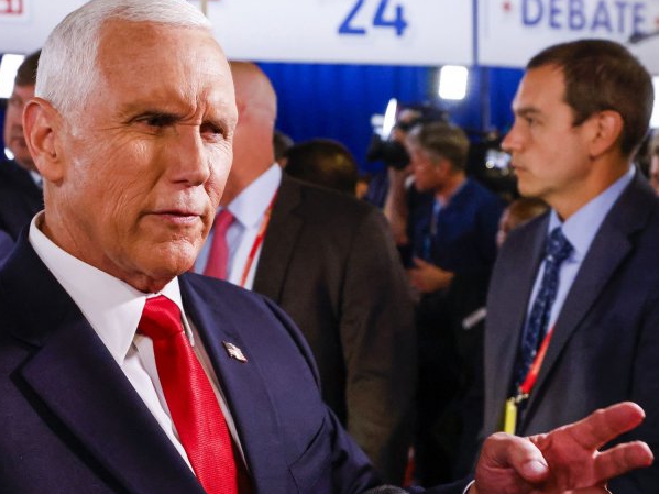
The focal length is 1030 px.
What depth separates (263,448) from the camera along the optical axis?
1279mm

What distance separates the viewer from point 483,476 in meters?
1.22

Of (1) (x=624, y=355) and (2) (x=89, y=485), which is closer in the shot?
(2) (x=89, y=485)

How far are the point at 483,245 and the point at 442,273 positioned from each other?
53 cm

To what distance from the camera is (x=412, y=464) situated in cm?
465

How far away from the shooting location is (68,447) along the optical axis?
112 cm

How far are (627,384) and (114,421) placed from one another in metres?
1.31

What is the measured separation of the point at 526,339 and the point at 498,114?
1094 cm

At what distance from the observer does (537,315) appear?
7.72ft

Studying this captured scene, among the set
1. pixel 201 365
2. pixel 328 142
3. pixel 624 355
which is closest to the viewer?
pixel 201 365

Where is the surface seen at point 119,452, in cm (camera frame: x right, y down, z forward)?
(-23, 23, 113)

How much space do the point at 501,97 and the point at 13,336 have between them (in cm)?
1228

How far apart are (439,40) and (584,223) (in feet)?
7.31

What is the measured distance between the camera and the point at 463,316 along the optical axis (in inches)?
146

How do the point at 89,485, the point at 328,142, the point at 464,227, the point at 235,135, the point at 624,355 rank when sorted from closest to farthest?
the point at 89,485, the point at 624,355, the point at 235,135, the point at 328,142, the point at 464,227

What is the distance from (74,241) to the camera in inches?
49.4

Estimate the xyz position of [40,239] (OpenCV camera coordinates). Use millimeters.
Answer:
(-357, -9, 1262)

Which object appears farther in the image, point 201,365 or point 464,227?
point 464,227

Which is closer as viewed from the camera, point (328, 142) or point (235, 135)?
point (235, 135)

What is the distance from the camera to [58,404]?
113cm

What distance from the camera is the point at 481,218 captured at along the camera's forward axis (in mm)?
4851

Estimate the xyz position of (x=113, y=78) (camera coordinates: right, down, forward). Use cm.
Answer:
(-25, -20, 119)

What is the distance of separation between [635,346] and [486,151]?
405cm
